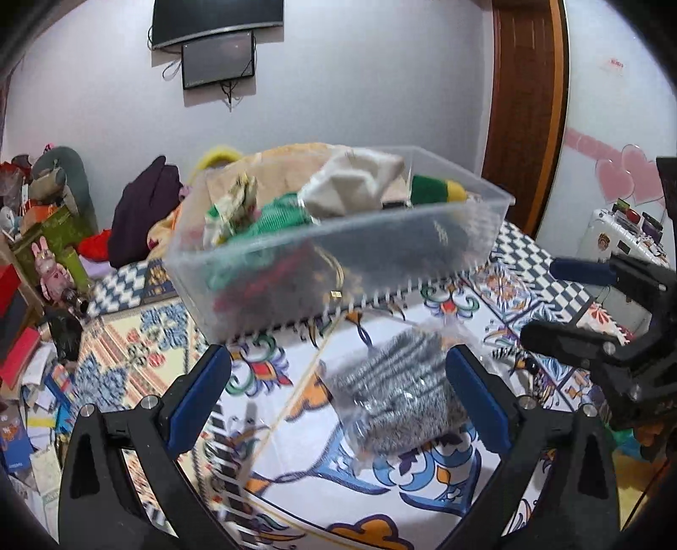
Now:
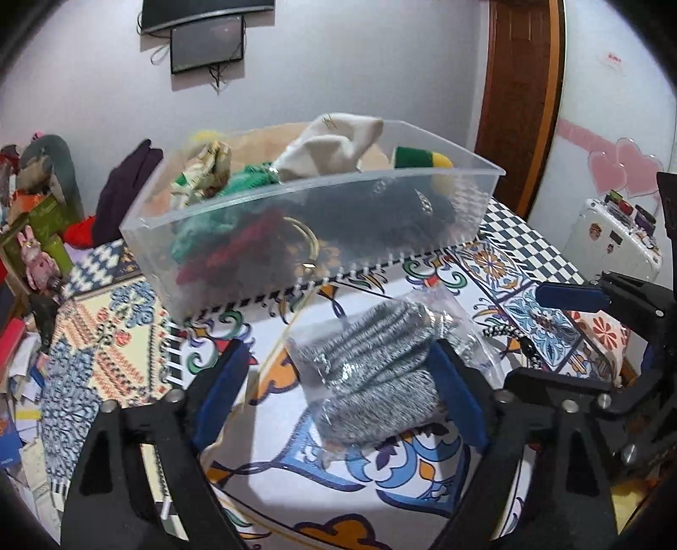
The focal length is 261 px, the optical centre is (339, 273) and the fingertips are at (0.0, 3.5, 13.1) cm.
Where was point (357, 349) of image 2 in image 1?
[384, 374]
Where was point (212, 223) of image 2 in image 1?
[250, 259]
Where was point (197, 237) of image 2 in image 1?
[235, 272]
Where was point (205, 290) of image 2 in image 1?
[239, 318]
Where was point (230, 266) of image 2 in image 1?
[263, 296]
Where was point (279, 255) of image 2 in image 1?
[305, 282]
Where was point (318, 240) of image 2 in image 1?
[342, 269]
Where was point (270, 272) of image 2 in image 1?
[297, 297]
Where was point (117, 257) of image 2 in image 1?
[143, 279]
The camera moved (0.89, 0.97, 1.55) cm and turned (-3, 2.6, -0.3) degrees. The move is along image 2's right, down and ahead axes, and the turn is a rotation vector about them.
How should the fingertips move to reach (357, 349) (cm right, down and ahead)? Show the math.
Match in image 1: (384, 374)
Lens distortion: too large to triangulate
Estimated depth ≈ 11.1 cm
Right of the camera ≈ 0.8 cm
Down from the camera ≈ 3.4 cm
Offset = (right, down, depth) − fingertips = (0.8, 3.4, 11.1) − (0.0, 3.5, 13.1) = (0.8, -0.1, -2.0) cm
Between the fingers? yes
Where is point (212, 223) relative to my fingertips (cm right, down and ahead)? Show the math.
Match in image 1: (250, 259)
Lens distortion: too large to triangulate
Estimated depth ≈ 11.2 cm
Right of the camera ≈ -6.0 cm
Down from the camera ≈ -2.4 cm
Offset = (right, down, depth) − fingertips = (-6.0, -2.4, 11.2) − (0.0, 3.5, 13.1) = (-6.0, -5.9, -1.9) cm
Between the fingers? no
